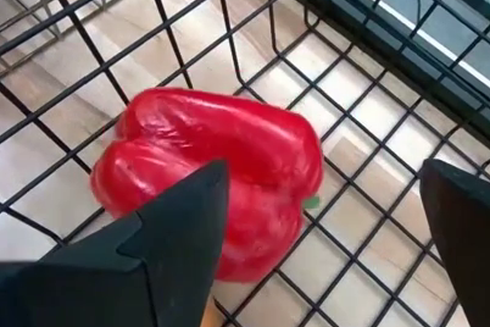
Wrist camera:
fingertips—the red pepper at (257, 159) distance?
Looks like 0.037m.
